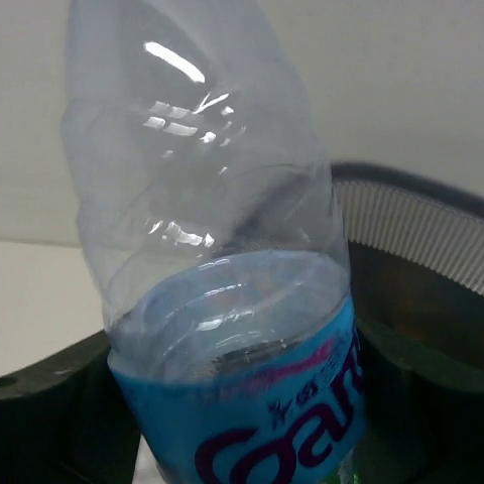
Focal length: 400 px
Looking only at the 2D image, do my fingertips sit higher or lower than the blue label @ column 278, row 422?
Higher.

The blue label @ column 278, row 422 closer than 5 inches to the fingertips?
Yes.

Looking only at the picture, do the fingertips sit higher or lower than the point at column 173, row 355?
Higher.

